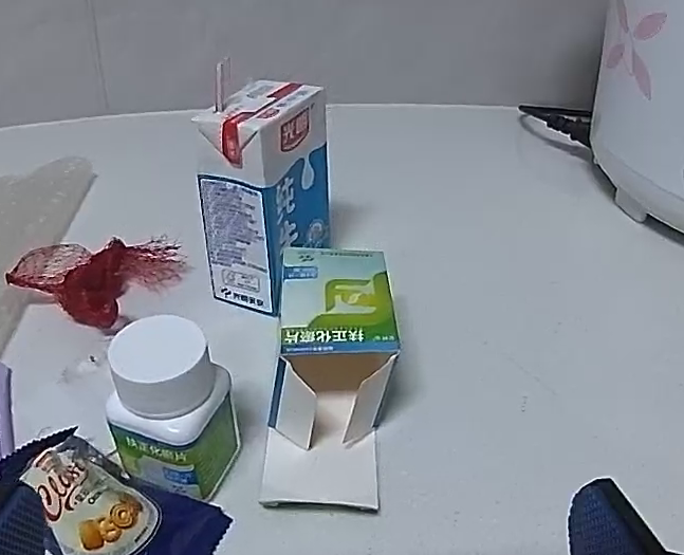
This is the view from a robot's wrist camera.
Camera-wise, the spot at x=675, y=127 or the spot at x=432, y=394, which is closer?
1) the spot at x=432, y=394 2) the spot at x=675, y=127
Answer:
1
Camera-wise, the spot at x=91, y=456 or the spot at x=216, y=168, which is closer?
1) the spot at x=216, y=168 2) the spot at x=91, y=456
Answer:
2
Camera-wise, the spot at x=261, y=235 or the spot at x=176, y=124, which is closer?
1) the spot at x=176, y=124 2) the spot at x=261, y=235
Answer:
2
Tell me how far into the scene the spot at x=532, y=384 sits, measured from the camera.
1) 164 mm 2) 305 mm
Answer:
2
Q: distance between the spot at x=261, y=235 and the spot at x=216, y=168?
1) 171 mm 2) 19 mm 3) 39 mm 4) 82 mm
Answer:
3
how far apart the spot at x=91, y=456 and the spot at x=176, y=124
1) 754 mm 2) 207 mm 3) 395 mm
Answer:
3
